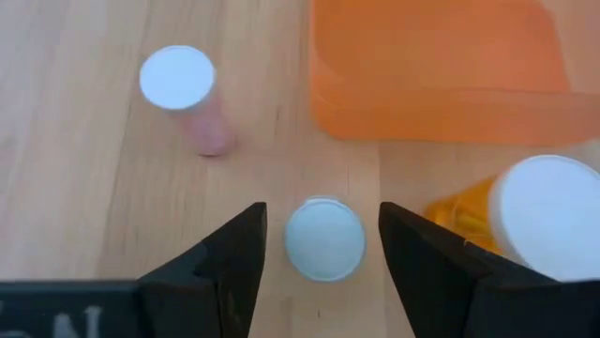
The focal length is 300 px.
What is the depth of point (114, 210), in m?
0.147
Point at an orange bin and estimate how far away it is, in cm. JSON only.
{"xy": [451, 70], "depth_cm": 19.0}
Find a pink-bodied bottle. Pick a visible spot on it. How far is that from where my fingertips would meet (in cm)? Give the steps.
Where the fingertips would meet: pixel (330, 220), depth ≈ 10.9 cm
Pink-bodied bottle: pixel (178, 74), depth ≈ 10.8 cm
Ahead = object depth - fingertip depth = 10.8 - 10.9 = -0.1 cm
Right of the fingertips ≈ -5.5 cm
Down from the fingertips ≈ -5.2 cm
Total distance = √(ahead² + right² + down²) = √((-0.1)² + (-5.5)² + (-5.2)²) = 7.6 cm
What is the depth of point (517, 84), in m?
0.191
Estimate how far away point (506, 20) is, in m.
0.205
